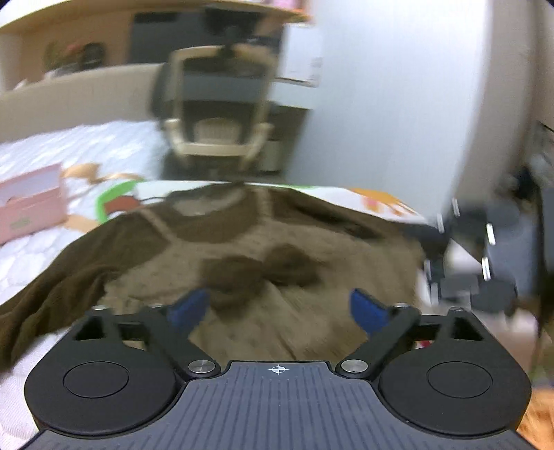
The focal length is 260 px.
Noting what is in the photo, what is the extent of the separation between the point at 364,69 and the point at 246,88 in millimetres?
604

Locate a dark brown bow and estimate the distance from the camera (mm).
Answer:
[263, 272], 276 mm

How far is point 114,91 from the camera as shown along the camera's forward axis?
1052 mm

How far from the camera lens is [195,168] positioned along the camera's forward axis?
1.137 m

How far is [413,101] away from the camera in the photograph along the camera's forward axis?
2.747 feet

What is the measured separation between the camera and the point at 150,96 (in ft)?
2.977

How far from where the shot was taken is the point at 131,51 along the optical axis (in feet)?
4.050

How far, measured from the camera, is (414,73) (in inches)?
31.04

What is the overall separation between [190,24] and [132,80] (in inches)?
26.62

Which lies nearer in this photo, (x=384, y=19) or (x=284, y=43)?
(x=384, y=19)

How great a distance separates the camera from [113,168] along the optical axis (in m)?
0.565

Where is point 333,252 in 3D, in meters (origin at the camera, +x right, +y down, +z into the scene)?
(0.072, 0.031, 0.321)

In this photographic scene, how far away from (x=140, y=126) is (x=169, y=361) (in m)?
1.276

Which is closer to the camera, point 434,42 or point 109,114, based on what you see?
point 434,42

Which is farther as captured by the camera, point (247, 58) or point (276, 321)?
point (247, 58)

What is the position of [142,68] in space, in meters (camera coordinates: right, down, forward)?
(-0.728, -0.864, 1.050)

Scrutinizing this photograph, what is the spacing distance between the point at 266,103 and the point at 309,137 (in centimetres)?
61.2

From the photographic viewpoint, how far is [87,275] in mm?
228

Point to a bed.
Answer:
[31, 255]
